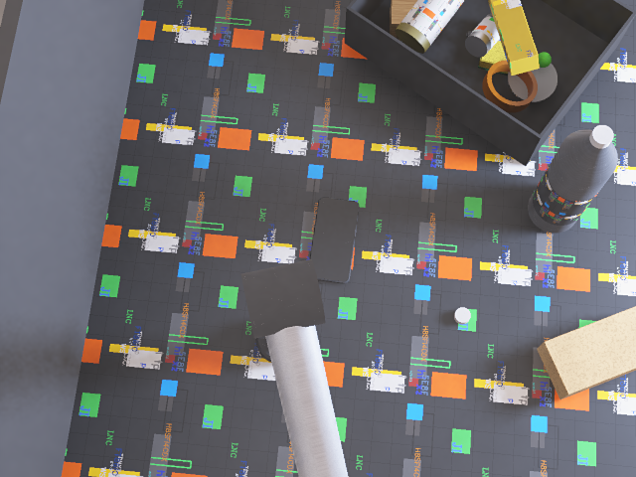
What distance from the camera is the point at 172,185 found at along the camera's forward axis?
1717mm

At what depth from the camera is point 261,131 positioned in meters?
1.749

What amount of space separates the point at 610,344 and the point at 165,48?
93.6cm

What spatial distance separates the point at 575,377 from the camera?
5.108 feet

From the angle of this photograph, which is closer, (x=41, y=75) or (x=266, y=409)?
(x=41, y=75)

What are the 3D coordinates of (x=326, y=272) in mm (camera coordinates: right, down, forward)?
(14, 58, 1659)

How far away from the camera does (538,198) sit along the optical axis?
1.630 metres

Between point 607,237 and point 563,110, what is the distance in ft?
0.752

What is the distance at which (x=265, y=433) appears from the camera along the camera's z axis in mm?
1582

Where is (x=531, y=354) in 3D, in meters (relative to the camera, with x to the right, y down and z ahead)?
(0.352, 0.191, 1.625)

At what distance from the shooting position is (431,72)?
167.6 cm

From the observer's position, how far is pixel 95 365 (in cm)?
161.6

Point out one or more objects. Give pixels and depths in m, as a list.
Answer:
- bottle (482, 37): 1.688 m
- phone (334, 238): 1.678 m

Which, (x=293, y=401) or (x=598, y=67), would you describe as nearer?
(x=293, y=401)

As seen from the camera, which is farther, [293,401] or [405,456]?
[405,456]

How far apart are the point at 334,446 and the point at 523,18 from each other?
961 mm

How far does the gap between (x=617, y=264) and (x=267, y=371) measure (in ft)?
2.031

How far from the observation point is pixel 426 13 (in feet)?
5.529
